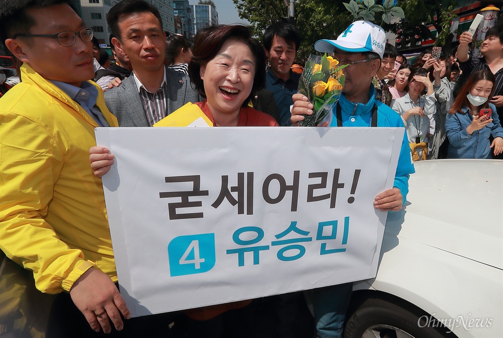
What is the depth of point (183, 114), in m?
1.78
